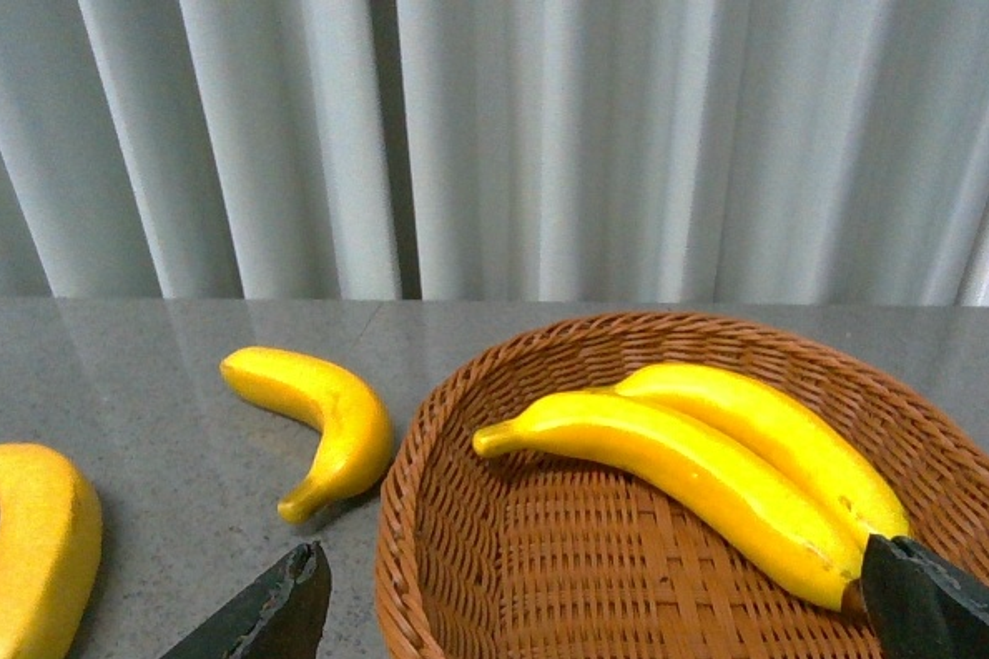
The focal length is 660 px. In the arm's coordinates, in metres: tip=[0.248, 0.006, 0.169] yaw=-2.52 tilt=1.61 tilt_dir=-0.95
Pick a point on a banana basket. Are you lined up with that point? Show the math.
Banana basket: pixel (605, 634)
Where the gripper would land if it went straight down: below the image
Gap right in the image ≈ 0.023 m
Gap up in the image ≈ 0.123 m
Image right, in the arm's axes = (cos(yaw), sin(yaw)) = (cos(-2.52), sin(-2.52)) = (-0.813, -0.582)
Image up, in the arm's axes = (-sin(yaw), cos(yaw)) = (0.582, -0.813)
Move = gap right × image right + gap up × image up = 0.023 × (-0.813, -0.582) + 0.123 × (0.582, -0.813) = (0.053, -0.113) m
Goal = tip + move = (0.248, 0.006) + (0.053, -0.113) = (0.301, -0.107) m
Length of the move = √(0.053² + (-0.113)²) = 0.125 m
Lined up (within 0.02 m)? 0.125 ≥ 0.02, so no
